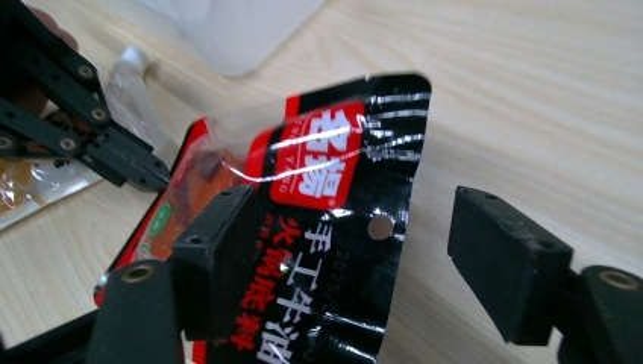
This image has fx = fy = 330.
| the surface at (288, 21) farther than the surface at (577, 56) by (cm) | 5.8 |
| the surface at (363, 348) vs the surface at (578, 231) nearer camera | surface at (363, 348) |
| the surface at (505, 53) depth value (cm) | 18.5 |
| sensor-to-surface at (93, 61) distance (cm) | 27.8 |
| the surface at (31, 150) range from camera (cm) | 15.7 |
